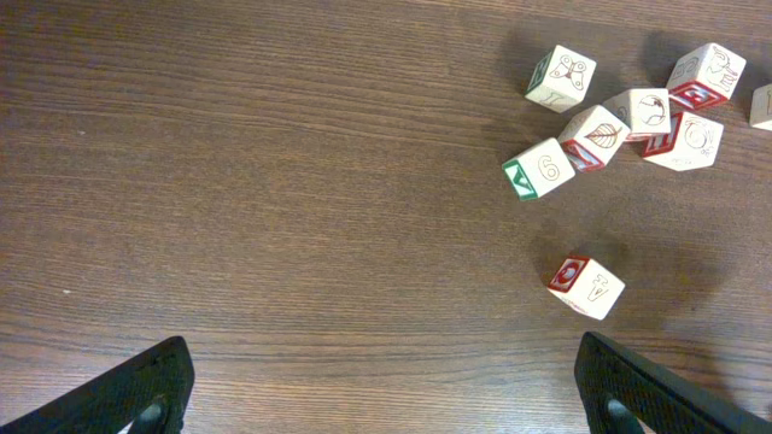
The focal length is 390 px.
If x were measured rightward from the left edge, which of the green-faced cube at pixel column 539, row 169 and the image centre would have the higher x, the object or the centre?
the object
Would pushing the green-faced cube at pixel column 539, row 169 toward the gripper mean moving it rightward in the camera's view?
no
